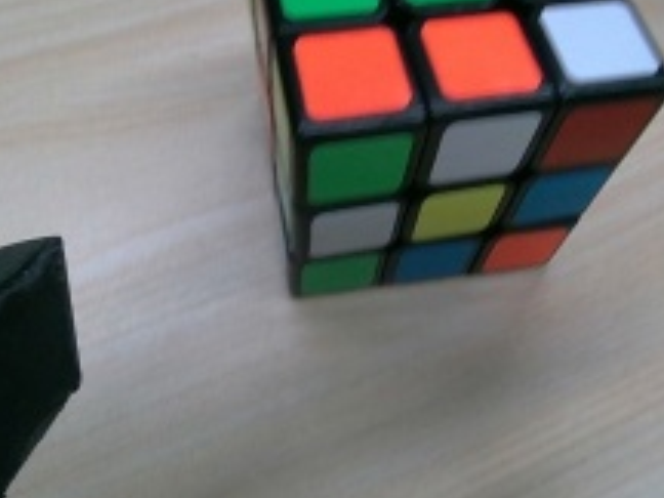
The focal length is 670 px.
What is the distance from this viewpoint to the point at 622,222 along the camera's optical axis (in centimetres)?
14.9

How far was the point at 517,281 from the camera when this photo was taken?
5.58 inches

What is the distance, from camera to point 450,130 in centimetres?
9.4

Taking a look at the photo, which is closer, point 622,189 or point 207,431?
point 207,431

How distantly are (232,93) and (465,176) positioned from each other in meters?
0.077

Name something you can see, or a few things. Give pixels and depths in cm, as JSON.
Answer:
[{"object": "scrambled colour cube", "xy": [444, 75], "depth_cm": 9.4}]

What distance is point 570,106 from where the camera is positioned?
93 mm

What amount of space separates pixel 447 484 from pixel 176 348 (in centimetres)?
5.7

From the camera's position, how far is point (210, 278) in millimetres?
140

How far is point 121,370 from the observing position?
0.130m

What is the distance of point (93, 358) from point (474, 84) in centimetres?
8.9

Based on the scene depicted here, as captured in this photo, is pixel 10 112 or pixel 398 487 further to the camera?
pixel 10 112

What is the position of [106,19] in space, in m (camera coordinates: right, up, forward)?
(-0.059, 0.060, 0.172)

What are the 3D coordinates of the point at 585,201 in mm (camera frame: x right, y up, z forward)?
(45, 9, 119)

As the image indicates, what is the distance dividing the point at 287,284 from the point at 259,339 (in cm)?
1.3

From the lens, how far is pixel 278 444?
0.125 meters

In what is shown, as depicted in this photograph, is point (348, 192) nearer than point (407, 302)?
Yes

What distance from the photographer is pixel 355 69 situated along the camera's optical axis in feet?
0.309
